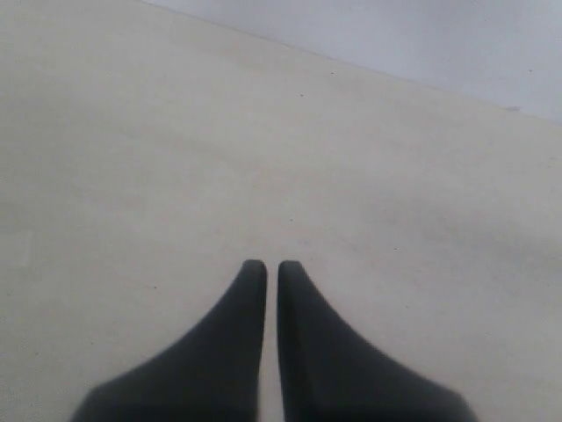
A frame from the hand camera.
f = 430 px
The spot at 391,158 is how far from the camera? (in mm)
466
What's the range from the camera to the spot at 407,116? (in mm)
549
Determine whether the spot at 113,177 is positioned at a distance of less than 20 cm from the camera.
no
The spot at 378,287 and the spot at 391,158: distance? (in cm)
18.2
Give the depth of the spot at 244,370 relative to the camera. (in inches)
2.5
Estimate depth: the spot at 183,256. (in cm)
30.4
